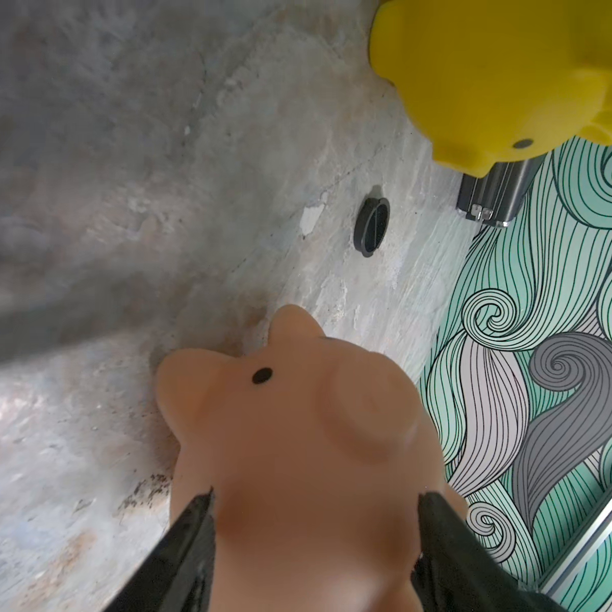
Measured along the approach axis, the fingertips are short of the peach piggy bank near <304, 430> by 16 mm.
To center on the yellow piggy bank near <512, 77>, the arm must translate right.
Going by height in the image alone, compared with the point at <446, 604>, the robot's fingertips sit higher.
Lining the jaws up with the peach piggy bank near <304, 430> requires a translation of 4 mm left and 11 mm up.
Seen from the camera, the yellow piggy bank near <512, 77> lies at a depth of 128 mm.
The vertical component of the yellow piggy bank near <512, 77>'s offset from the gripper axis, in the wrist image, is 103 mm up.
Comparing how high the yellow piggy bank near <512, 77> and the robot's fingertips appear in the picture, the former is higher.
